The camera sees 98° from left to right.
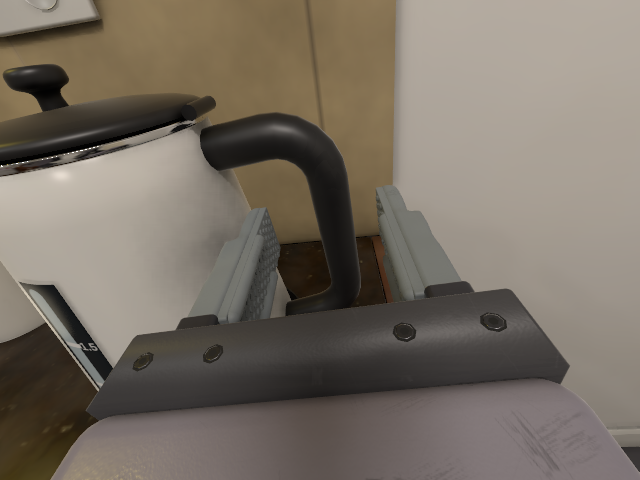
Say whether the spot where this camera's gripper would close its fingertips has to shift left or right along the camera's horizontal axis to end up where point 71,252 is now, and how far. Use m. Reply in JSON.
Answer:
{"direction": "left", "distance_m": 0.108}

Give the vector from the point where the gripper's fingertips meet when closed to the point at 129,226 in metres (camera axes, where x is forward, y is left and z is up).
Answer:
(-0.030, 0.086, -0.005)

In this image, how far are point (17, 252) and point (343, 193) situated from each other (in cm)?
15.1

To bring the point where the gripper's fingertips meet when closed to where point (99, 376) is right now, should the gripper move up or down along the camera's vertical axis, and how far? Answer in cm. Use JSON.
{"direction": "down", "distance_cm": 8.8}

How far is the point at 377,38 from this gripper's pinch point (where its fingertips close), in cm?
22.7

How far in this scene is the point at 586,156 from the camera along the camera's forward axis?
0.343 meters

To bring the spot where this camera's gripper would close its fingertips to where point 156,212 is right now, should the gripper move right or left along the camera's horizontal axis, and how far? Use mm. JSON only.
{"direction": "left", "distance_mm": 77}

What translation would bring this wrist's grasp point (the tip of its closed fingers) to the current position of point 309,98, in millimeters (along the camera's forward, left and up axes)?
(151, 14, 142)

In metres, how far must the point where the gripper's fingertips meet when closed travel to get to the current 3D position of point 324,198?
0.014

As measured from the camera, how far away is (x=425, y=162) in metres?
0.350

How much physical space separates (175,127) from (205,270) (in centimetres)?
7.2

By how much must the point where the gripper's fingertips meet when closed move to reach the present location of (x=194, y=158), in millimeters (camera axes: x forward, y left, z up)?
(-14, 65, 29)

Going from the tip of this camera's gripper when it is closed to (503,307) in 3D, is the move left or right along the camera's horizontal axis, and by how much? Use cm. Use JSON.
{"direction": "right", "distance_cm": 3.6}

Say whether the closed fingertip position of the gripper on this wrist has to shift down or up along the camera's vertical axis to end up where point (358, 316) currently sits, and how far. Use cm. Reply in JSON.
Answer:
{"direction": "down", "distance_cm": 2.9}

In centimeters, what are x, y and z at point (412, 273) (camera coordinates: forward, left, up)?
(8.7, -2.9, -1.0)

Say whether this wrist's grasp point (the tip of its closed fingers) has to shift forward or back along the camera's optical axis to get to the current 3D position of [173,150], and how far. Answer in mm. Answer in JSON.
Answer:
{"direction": "back", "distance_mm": 24}

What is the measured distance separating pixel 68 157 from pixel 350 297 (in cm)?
17.0

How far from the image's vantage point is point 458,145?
0.338m

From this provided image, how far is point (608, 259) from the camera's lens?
0.432m

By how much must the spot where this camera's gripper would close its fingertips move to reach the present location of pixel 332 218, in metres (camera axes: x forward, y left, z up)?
(0.013, -0.005, 0.002)
